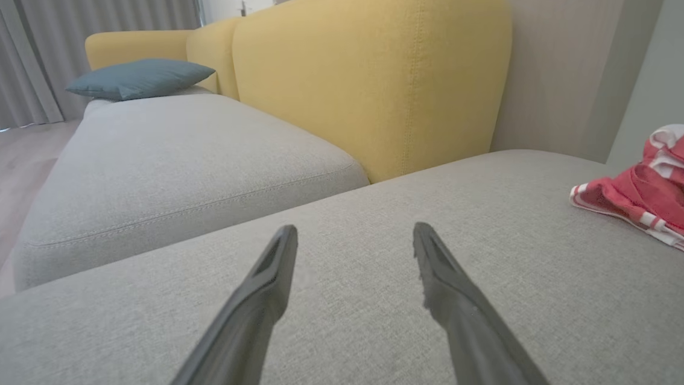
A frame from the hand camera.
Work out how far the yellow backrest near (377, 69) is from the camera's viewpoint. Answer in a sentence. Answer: In camera coordinates, the yellow backrest near (377, 69) has a depth of 0.562 m.
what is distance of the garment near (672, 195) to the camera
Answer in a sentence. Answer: In this image, the depth of the garment near (672, 195) is roughly 0.245 m.
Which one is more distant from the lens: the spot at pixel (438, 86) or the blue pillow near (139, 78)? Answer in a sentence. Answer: Of the spot at pixel (438, 86) and the blue pillow near (139, 78), the one with the larger depth is the blue pillow near (139, 78).
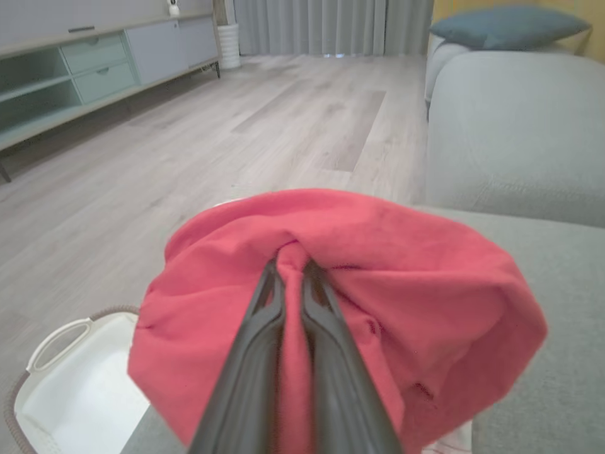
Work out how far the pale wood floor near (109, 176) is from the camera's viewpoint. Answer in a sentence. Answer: In camera coordinates, the pale wood floor near (109, 176) has a depth of 1.323 m.
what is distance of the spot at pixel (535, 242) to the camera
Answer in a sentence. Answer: In this image, the depth of the spot at pixel (535, 242) is roughly 0.312 m.
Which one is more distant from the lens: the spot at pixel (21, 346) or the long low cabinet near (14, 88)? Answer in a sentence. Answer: Of the spot at pixel (21, 346) and the long low cabinet near (14, 88), the one with the larger depth is the long low cabinet near (14, 88).
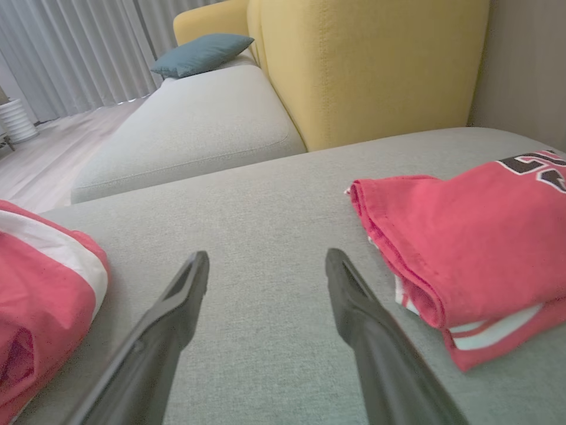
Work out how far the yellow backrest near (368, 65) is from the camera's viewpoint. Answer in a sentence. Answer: In camera coordinates, the yellow backrest near (368, 65) has a depth of 0.514 m.
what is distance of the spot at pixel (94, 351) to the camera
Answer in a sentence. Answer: In this image, the depth of the spot at pixel (94, 351) is roughly 0.208 m.
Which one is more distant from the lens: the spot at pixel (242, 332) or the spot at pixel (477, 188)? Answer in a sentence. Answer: Of the spot at pixel (242, 332) and the spot at pixel (477, 188), the one with the larger depth is the spot at pixel (477, 188).
